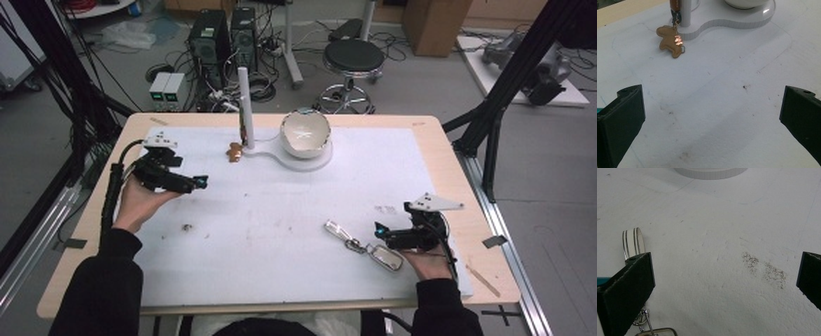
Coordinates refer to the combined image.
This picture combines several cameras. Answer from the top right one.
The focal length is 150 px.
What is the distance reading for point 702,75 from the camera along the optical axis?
0.778ft

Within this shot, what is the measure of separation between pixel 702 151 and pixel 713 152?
12mm

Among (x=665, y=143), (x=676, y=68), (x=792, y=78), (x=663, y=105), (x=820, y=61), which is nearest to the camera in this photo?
(x=665, y=143)

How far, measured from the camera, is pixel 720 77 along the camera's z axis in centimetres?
24.0

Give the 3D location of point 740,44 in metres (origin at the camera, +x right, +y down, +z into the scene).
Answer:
(0.057, -0.072, 0.283)

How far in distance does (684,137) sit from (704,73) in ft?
0.330

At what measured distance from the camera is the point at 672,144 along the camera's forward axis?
18.1 centimetres

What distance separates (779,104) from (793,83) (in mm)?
50

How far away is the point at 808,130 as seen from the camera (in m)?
0.081

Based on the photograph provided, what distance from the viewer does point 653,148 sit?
6.92 inches

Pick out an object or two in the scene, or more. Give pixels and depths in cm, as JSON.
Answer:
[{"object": "tag", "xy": [669, 41], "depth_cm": 24.5}]

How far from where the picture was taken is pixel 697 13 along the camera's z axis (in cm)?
29.2

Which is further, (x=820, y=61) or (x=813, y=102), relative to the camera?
(x=820, y=61)

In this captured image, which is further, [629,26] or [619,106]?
[629,26]

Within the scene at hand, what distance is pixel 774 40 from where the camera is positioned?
300 mm

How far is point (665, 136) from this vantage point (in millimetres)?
185

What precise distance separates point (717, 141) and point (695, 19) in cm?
21.5

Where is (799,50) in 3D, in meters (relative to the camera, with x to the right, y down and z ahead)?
(0.167, -0.062, 0.294)
